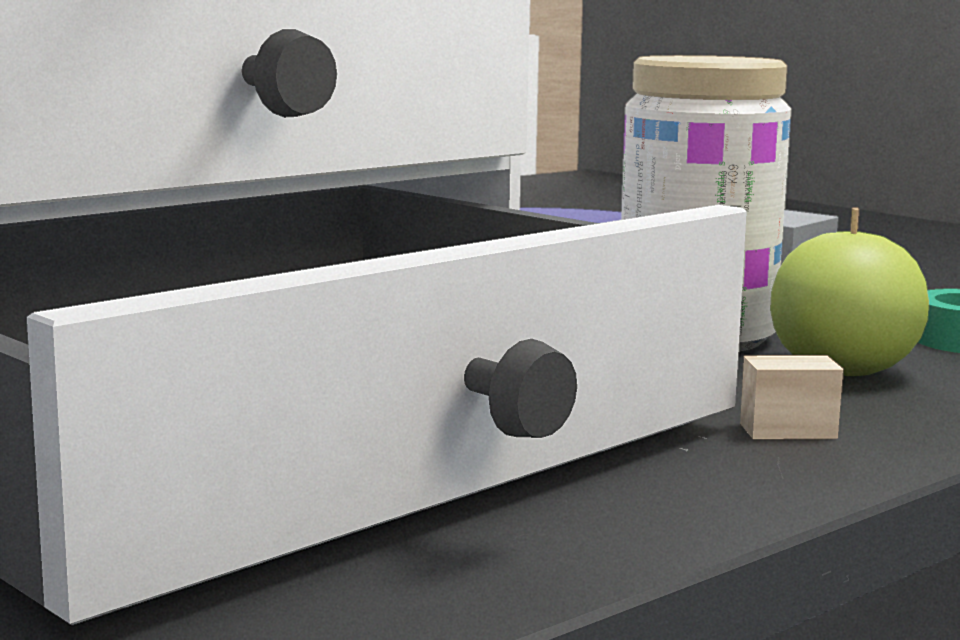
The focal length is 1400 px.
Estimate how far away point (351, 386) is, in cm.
36.7
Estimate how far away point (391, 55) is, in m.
0.493
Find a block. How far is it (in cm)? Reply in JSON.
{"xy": [791, 397], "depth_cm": 48.5}
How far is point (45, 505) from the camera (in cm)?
31.9
